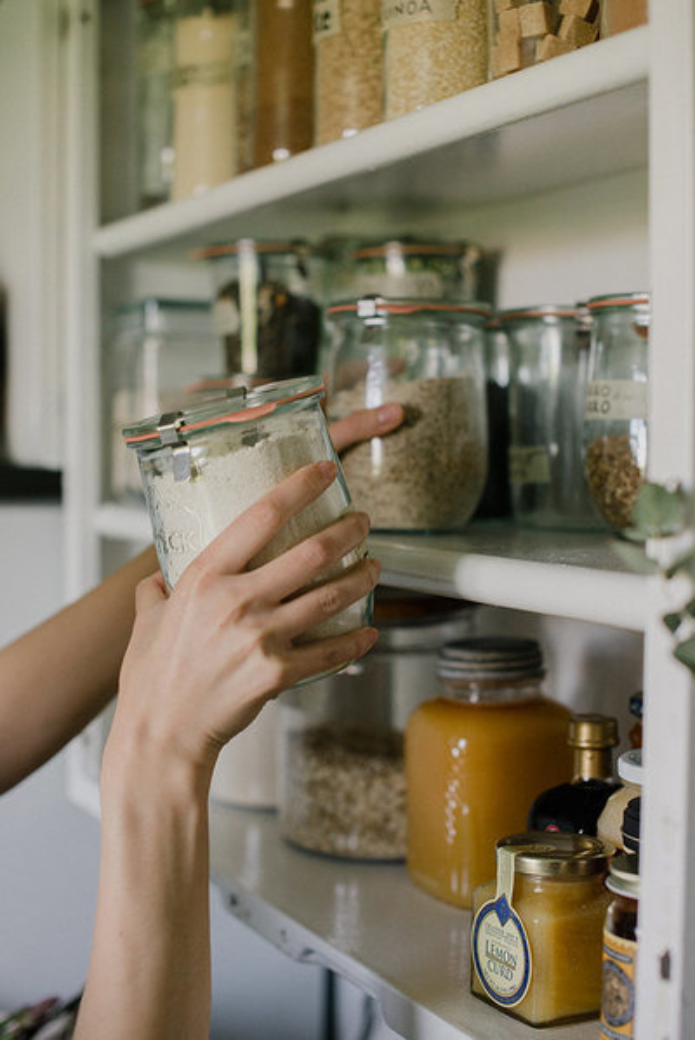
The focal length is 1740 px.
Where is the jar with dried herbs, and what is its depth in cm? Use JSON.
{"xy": [617, 405], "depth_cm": 97.7}
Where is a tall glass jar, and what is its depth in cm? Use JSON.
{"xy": [238, 476], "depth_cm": 88.5}
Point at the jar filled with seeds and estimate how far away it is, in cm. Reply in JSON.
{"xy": [362, 731], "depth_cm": 117.9}
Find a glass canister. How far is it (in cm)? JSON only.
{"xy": [478, 763], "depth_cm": 103.9}
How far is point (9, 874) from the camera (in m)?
1.56
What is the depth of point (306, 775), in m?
1.17
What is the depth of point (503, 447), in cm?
113.2
